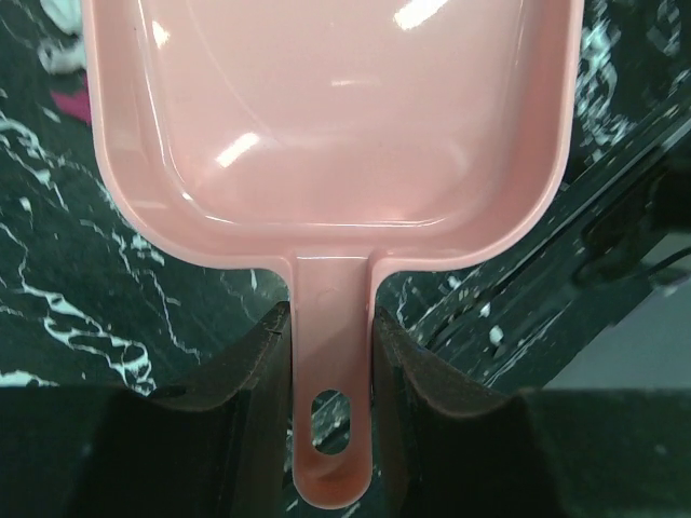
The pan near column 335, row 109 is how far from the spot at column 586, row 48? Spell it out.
thirty-six centimetres
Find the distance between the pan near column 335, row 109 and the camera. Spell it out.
fourteen centimetres
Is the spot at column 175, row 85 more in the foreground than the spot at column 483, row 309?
yes
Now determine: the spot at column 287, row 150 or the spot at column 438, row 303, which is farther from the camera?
the spot at column 438, row 303
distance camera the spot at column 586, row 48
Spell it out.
thirty-eight centimetres
